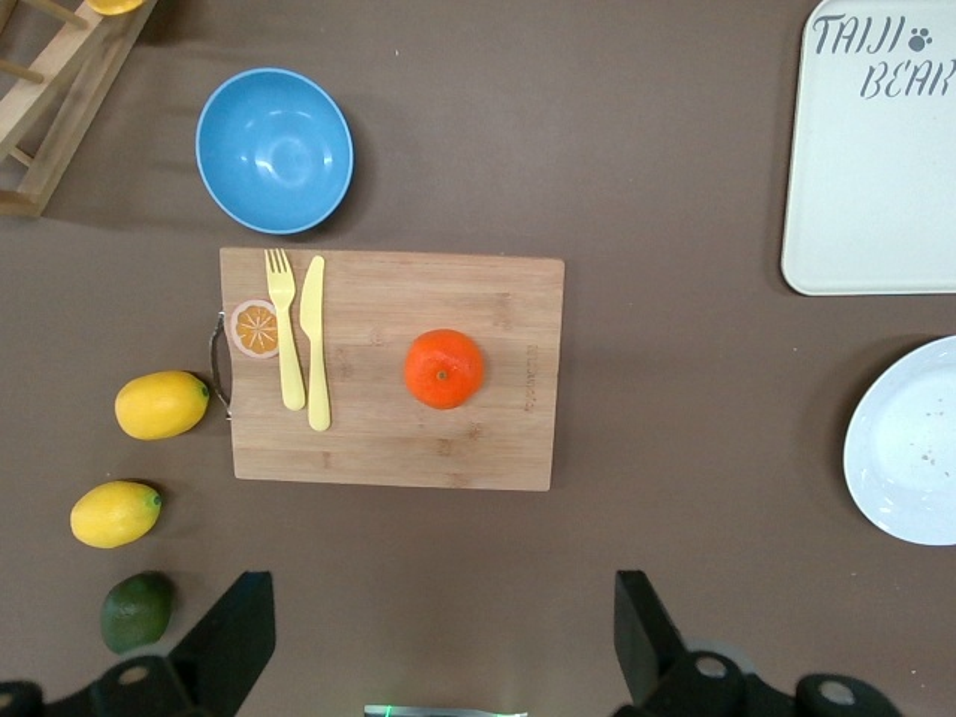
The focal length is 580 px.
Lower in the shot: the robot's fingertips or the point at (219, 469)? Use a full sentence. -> In the shot, the robot's fingertips appear lower than the point at (219, 469).
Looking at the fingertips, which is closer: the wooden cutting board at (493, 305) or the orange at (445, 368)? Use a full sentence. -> Looking at the wooden cutting board at (493, 305) and the orange at (445, 368), the one closer to the robot's fingers is the orange.
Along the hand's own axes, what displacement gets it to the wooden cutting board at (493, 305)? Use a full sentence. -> It's 2.0 cm to the right, 8.4 cm up and 40.5 cm forward.
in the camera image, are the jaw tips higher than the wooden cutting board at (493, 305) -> No.
